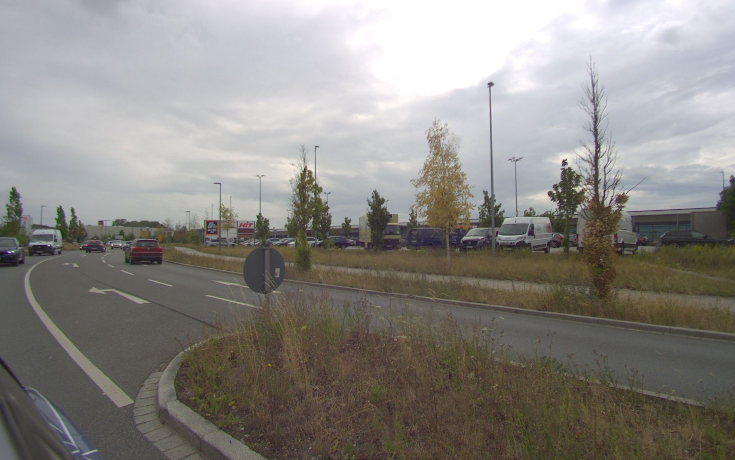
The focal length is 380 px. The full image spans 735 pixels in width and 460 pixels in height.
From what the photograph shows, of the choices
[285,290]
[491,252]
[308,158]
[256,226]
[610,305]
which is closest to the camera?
[610,305]

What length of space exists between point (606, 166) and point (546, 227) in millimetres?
19557

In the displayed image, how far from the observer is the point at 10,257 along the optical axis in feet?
73.3

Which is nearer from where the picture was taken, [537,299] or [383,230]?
[537,299]

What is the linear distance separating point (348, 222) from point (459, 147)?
6047cm

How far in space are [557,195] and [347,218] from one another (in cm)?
6103

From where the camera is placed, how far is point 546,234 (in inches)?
1039

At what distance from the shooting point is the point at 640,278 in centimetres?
1186

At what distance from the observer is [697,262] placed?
632 inches

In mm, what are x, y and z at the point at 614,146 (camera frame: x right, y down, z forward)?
(5539, -1747, 8384)

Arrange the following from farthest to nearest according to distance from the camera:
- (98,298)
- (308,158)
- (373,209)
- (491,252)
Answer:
(373,209) > (491,252) > (308,158) > (98,298)

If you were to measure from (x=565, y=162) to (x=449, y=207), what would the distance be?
621cm

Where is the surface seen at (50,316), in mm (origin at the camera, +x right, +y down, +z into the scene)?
(-6066, 1652, 7438)

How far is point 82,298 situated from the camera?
9.68 m

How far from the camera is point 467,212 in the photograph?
18.1 metres

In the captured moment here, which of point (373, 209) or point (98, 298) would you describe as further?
point (373, 209)

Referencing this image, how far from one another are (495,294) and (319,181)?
8.51 metres

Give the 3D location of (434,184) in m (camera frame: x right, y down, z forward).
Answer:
(3.68, -2.18, 19.36)

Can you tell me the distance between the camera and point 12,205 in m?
41.5

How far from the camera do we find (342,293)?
11604 mm

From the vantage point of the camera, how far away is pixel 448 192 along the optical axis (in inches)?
735

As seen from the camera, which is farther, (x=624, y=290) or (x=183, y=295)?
(x=183, y=295)

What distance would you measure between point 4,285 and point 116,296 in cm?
690
